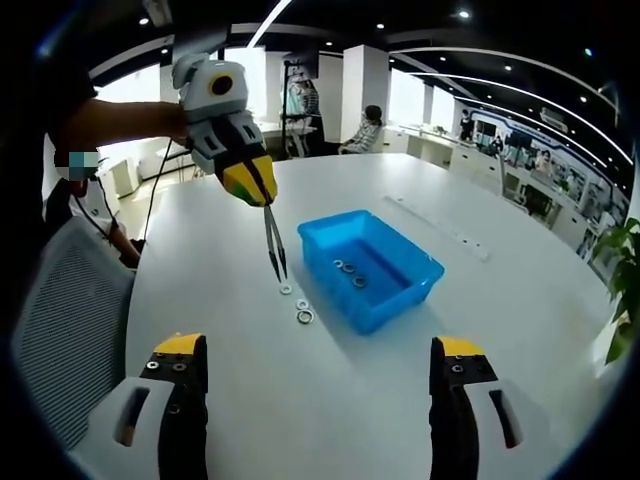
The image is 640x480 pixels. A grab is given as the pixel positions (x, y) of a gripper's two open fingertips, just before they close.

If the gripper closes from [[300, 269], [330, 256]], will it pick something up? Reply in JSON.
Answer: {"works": true}

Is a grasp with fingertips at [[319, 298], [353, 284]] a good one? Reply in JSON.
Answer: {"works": true}

